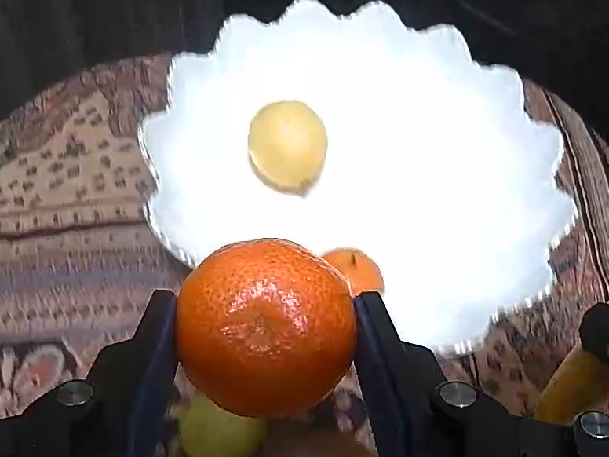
Query: If pixels are streamed from the bottom row upward, does the green fruit seen at (220, 439) arrive before the lemon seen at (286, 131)?
Result: yes
Query: Compared with the lemon, does the green fruit seen at (220, 439) need the focus ring turned more toward infinity?
Result: no
